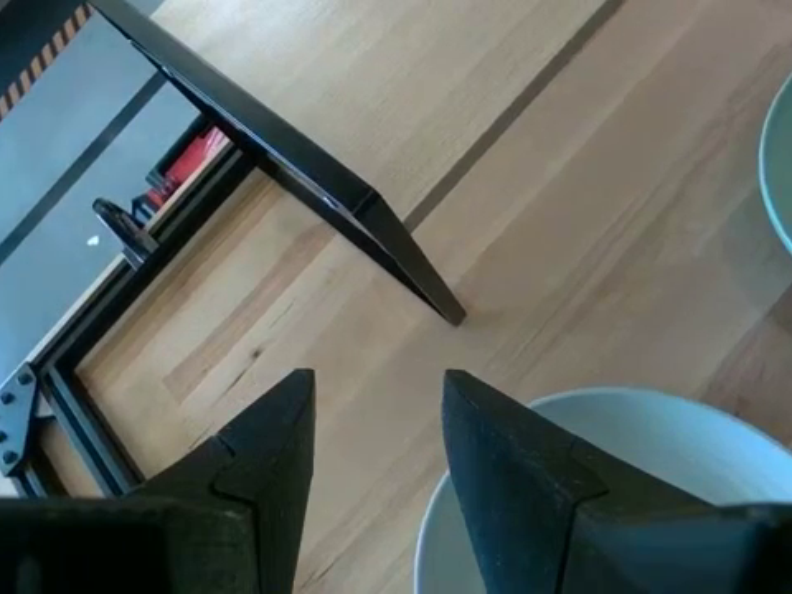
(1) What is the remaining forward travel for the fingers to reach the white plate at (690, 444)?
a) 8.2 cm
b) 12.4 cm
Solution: b
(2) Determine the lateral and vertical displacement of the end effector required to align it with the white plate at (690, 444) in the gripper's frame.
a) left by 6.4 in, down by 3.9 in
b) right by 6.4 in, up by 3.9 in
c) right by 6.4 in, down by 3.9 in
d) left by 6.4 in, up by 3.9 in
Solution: c
